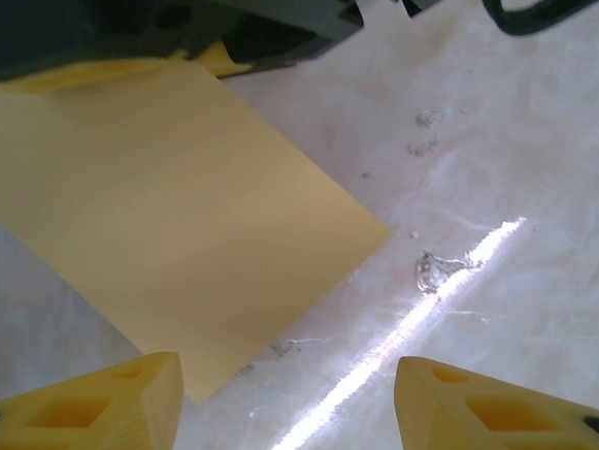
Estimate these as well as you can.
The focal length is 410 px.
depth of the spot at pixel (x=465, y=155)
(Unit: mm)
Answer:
154
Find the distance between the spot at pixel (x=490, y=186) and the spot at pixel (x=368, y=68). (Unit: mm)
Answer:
64
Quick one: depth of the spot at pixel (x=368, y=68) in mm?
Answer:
151
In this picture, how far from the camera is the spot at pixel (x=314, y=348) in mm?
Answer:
153
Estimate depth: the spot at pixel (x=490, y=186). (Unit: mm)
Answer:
155
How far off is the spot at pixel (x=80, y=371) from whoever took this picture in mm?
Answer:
147
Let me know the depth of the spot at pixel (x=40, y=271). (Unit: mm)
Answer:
145
